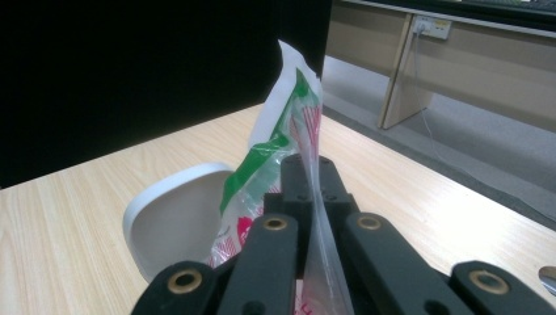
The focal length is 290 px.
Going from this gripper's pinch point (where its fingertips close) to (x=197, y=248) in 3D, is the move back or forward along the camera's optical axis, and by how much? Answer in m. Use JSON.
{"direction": "forward", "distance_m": 0.077}

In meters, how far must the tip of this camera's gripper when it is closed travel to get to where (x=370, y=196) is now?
0.321

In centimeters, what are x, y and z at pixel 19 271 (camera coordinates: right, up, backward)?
(-27.5, -12.1, -30.2)

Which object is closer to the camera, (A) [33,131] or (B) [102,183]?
(B) [102,183]

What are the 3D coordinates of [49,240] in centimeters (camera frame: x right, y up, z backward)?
(-26.8, -9.8, -33.2)

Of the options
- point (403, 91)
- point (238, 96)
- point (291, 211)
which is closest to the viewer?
point (291, 211)

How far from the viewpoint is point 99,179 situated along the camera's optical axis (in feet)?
1.382

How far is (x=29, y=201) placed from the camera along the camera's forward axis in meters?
0.382

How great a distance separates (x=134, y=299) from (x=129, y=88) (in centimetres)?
67.4

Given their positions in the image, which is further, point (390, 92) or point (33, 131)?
point (390, 92)

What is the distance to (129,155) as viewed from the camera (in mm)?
467

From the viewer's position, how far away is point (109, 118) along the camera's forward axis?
2.601ft

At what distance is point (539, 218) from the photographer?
1267 millimetres

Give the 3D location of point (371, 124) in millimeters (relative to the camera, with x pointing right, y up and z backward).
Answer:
(631, 224, -1911)

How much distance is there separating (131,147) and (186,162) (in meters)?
0.110

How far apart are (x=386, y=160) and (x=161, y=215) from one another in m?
0.403

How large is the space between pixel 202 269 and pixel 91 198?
0.408 m

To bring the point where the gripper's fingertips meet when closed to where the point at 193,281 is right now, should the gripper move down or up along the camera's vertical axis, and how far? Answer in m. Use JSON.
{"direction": "down", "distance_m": 0.019}

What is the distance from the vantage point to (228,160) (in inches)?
18.16

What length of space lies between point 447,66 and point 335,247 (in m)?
1.675

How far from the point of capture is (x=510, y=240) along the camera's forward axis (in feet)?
1.138

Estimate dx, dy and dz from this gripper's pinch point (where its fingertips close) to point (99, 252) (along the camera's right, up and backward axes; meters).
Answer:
(-0.211, -0.101, -0.208)

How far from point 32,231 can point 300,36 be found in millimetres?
1166

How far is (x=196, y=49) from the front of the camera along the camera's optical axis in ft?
2.927

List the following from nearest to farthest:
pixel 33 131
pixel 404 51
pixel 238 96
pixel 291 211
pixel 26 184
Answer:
pixel 291 211 < pixel 26 184 < pixel 33 131 < pixel 238 96 < pixel 404 51

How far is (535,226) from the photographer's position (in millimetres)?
367
